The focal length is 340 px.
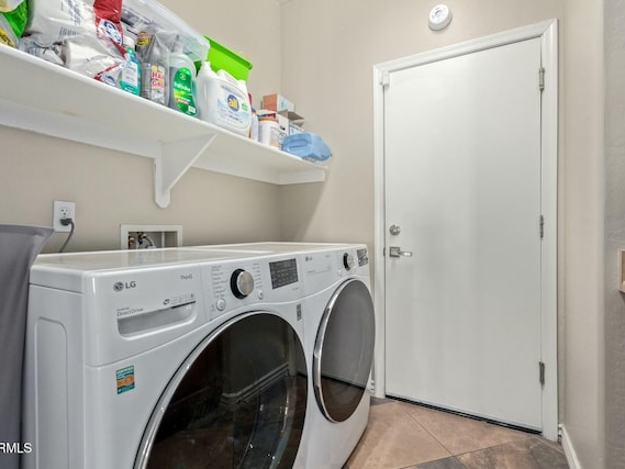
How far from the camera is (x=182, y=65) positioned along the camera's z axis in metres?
1.26

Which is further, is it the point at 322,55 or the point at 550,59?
the point at 322,55

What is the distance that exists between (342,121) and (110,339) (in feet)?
6.36

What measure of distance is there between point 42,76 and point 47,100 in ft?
0.62

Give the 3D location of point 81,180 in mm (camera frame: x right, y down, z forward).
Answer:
(-867, -202, 1259)

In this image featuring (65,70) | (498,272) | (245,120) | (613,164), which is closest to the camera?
(65,70)

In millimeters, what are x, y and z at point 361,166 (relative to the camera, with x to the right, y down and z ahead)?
(309, -428, 2146)

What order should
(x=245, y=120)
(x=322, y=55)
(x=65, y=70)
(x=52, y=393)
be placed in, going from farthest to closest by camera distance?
(x=322, y=55)
(x=245, y=120)
(x=65, y=70)
(x=52, y=393)

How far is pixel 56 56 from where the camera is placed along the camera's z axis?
0.91 meters

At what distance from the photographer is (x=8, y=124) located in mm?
1046

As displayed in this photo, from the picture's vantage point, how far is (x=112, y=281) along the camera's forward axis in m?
0.60

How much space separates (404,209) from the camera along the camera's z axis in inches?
79.5

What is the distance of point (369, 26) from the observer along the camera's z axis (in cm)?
212

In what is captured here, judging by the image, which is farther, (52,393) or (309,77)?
(309,77)

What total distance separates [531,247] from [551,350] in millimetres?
515

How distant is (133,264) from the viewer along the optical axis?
2.51 feet

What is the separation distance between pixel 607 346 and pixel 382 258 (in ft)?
3.67

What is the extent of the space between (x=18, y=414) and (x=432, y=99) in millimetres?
2131

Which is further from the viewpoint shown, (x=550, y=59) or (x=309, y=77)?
(x=309, y=77)

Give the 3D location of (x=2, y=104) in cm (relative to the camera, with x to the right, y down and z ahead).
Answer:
(-95, -40, 102)

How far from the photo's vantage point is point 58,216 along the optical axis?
1182mm

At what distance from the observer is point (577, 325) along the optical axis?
58.0 inches

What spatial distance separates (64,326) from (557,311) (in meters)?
1.99
